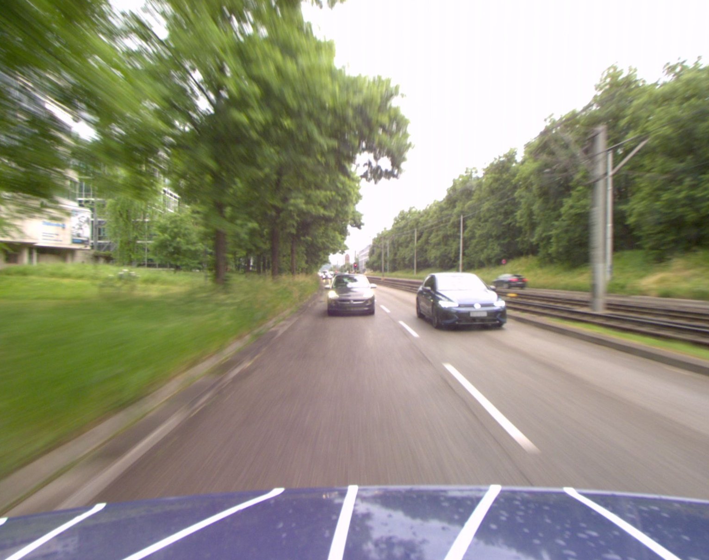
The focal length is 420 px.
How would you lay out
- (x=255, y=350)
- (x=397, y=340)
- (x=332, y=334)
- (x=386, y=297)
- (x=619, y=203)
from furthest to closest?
1. (x=619, y=203)
2. (x=386, y=297)
3. (x=332, y=334)
4. (x=397, y=340)
5. (x=255, y=350)

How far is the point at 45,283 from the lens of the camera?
26.4 metres

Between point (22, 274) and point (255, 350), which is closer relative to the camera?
point (255, 350)

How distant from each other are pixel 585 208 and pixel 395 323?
103ft

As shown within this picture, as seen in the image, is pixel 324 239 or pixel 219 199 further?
pixel 324 239

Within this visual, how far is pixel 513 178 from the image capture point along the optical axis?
58.2 m

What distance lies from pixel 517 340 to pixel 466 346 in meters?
1.40

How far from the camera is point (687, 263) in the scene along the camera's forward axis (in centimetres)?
2795

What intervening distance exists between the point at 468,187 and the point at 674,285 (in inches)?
1858

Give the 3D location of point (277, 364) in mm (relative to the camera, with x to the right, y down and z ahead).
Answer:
(-1430, 1565, 7809)

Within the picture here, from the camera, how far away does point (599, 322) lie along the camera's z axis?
1349 cm

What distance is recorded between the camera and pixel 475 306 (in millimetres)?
11458

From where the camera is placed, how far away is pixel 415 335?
10.7 m

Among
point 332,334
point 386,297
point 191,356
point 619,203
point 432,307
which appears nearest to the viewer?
point 191,356

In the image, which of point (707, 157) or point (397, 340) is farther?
point (707, 157)

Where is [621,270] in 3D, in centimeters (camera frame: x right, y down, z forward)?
(2121, -77, 3354)

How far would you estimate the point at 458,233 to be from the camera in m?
71.8

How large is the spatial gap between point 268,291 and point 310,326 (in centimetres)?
197

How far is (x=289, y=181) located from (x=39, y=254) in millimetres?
45538

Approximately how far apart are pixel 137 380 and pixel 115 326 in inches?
140

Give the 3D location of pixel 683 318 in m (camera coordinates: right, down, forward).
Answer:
(11.55, 1.36, 14.84)

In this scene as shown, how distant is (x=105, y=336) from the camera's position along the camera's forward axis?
6.79 meters

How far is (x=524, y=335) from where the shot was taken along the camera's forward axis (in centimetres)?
1030
